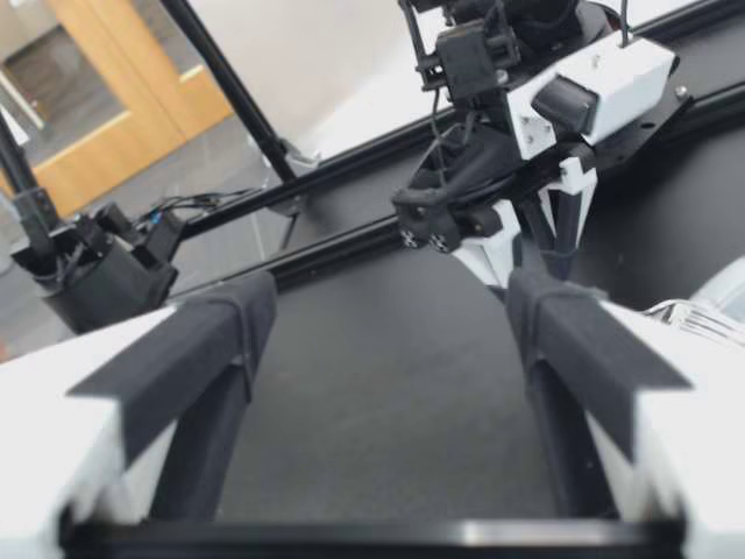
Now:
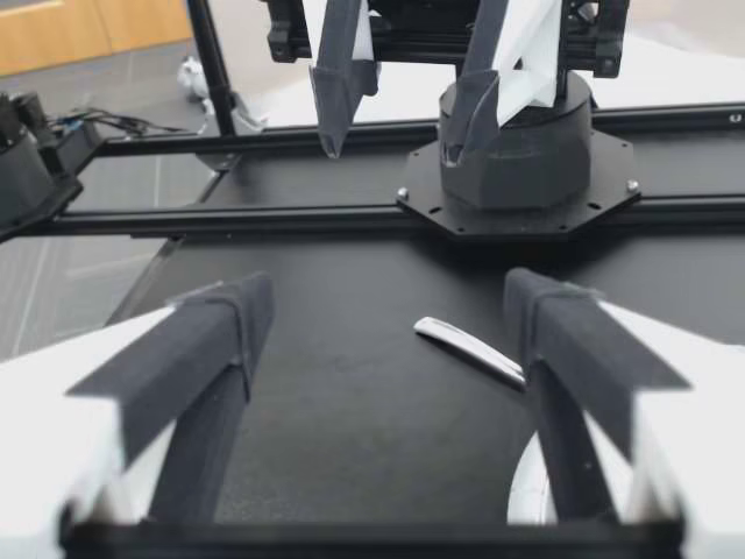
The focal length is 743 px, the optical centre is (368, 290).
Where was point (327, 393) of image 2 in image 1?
[436, 388]
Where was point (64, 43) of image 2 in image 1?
[143, 148]
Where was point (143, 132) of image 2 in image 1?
[217, 203]
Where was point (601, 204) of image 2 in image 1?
[654, 121]
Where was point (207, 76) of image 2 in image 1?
[254, 133]
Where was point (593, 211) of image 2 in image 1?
[648, 131]
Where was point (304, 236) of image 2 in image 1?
[380, 250]
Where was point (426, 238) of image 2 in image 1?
hidden
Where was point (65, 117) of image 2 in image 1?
[145, 213]
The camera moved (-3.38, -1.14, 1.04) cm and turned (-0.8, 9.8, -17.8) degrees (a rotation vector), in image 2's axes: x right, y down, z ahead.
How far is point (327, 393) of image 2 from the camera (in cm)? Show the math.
Match in image 1: (436, 388)
Lens distortion: small
With the camera's turn undone = (436, 388) rotated by (0.8, -9.8, 17.8) degrees = (279, 374)
Shift in x = 279 − 327 = -48 px
Pixels from centre = 279 − 368 = -89 px
Depth = (focal length × move right − pixels from centre × move ahead) ÷ shift = (743 × (-3.38) − (-89) × 1.04) ÷ (-48) = (-2511.34 − (-92.56)) ÷ (-48) = -2418.78 ÷ (-48) = 50.4 cm
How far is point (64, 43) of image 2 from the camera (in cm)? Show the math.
Match in image 1: (143, 148)
Lens distortion: small
With the camera's turn undone = (143, 148) rotated by (0.8, -9.8, 17.8) degrees = (58, 41)
Shift in x = 58 − 64 = -6 px, too small to triangulate
Depth ≈ 374.6 cm
